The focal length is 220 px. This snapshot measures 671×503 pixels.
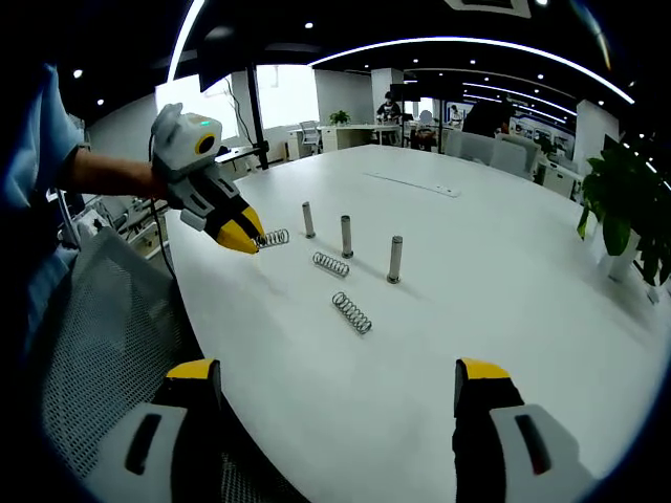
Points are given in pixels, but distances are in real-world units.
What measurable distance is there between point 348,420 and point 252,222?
0.733 feet

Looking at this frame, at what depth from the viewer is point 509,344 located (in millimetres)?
164

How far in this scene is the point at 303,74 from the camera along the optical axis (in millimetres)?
3717

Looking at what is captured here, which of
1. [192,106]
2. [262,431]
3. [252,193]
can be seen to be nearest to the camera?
[262,431]

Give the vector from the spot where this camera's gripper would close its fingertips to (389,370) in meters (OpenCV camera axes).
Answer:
(0.039, 0.033, 0.044)

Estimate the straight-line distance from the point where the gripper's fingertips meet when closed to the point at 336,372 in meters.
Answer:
0.06

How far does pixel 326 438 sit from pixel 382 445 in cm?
4.1

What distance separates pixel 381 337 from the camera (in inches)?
7.77

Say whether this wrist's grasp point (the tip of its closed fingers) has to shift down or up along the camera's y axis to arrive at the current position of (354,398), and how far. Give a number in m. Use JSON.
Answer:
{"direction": "down", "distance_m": 0.049}

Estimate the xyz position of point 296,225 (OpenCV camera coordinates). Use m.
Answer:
(-0.079, -0.062, 0.394)

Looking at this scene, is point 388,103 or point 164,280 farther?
point 388,103

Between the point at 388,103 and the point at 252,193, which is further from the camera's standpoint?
the point at 388,103

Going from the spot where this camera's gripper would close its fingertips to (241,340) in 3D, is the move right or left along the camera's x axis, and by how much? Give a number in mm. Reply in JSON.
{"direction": "left", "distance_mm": 105}

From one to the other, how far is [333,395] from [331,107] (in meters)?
5.87

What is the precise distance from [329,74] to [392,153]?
17.004ft

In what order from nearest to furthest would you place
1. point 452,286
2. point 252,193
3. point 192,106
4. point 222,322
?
point 222,322
point 452,286
point 252,193
point 192,106

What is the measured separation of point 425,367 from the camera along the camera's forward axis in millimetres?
166

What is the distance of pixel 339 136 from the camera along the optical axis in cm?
346.5

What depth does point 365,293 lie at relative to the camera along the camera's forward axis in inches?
9.73

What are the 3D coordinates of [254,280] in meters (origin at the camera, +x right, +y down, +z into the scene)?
(-0.113, 0.028, 0.279)

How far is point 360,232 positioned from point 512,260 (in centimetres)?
25.6

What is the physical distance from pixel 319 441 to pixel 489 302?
0.23 meters

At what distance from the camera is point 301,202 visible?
0.49 metres

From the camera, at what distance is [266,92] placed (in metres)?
3.49

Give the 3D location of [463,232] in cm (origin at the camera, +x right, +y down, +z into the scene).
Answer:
(21.7, -4.8, 34.1)

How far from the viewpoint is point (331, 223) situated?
15.36 inches

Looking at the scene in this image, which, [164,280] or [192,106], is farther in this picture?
[192,106]
